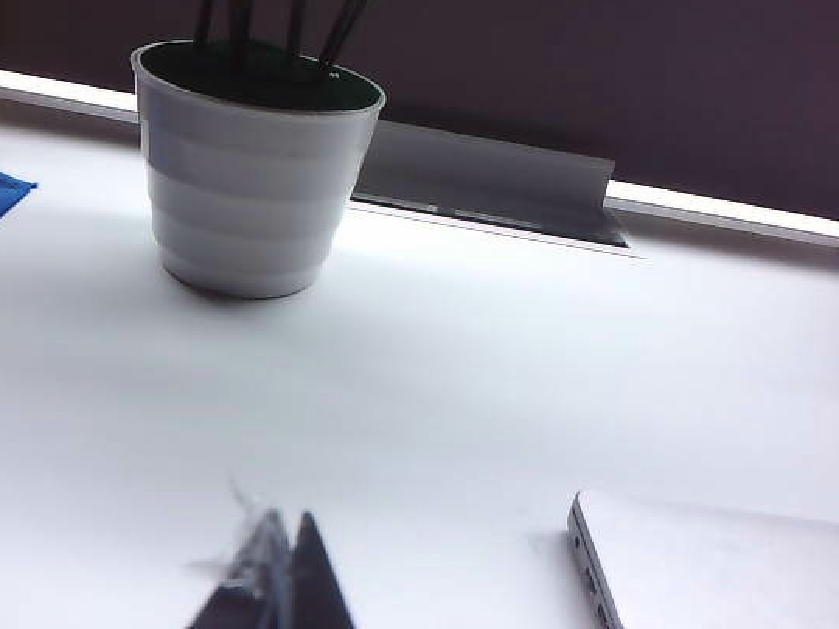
how far to strafe and how far to raise or lower to aim at the laptop
A) right: 5.2 inches and down: 6.8 inches B) left: 5.2 inches and down: 6.8 inches C) left: 5.2 inches and up: 6.8 inches D) right: 5.2 inches and up: 6.8 inches
A
What is the Euclidean distance from the gripper fingertips to the plant pot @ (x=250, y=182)?
A) 21.1 inches B) 12.4 inches
B
How far forward, along the gripper's axis, is the laptop from the tips of the jaws?
A) 3.6 inches B) 5.1 inches
B
